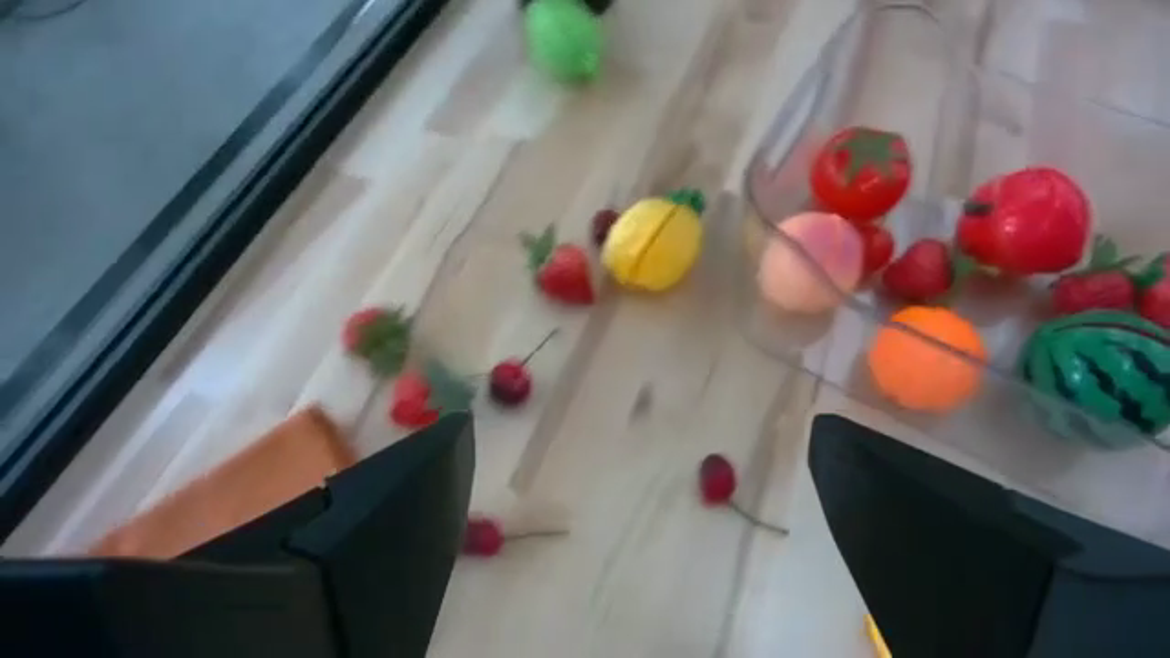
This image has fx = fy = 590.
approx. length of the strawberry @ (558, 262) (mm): 47
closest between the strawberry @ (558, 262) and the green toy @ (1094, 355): green toy
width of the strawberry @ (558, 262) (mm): 31
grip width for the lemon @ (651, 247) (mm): 53
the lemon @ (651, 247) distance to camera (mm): 321
